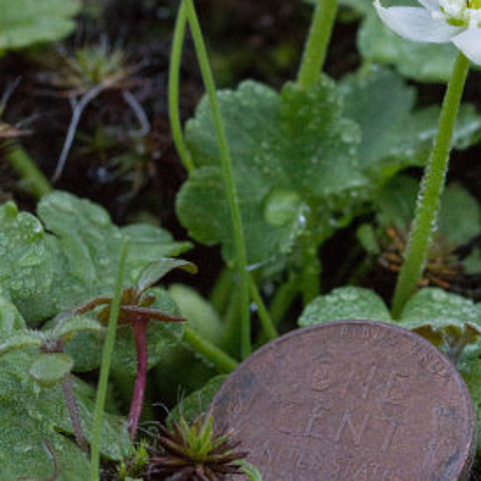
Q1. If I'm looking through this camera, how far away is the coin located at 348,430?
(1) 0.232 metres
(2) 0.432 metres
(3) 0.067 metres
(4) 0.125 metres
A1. 4

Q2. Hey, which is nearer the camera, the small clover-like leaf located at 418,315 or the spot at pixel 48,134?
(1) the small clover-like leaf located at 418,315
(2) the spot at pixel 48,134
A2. 1

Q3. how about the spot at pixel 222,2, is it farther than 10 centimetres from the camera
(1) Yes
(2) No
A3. 1

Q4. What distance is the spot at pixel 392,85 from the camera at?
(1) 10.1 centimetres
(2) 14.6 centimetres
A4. 2

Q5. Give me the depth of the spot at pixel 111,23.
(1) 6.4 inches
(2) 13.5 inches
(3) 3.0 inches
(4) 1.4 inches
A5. 1

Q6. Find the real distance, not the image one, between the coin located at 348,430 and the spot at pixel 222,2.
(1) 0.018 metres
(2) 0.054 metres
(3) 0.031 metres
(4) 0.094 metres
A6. 2

